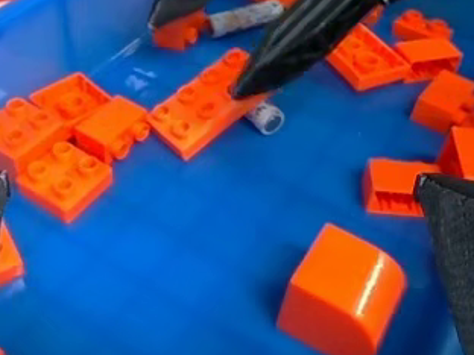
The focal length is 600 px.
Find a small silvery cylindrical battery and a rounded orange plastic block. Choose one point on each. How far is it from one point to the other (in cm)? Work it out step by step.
Small silvery cylindrical battery: at (234, 15), depth: about 34.1 cm
Rounded orange plastic block: at (345, 292), depth: about 19.3 cm
Offset across the image: about 12.3 cm
Depth offset = 34.1 - 19.3 = 14.8 cm
Distance = sqrt(offset across the image^2 + depth offset^2) = sqrt(12.3^2 + 14.8^2) = 19.2 cm
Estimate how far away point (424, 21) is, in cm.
34.6
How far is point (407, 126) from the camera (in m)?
0.290
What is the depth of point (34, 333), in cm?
21.8
